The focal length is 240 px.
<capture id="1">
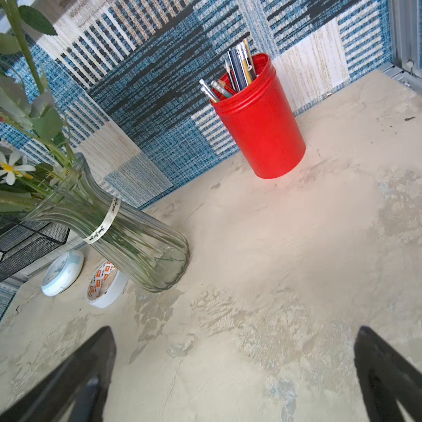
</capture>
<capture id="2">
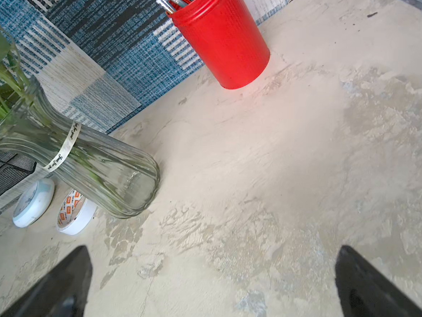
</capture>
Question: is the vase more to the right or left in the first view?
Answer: Left

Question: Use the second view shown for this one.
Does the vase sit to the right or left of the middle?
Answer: Left

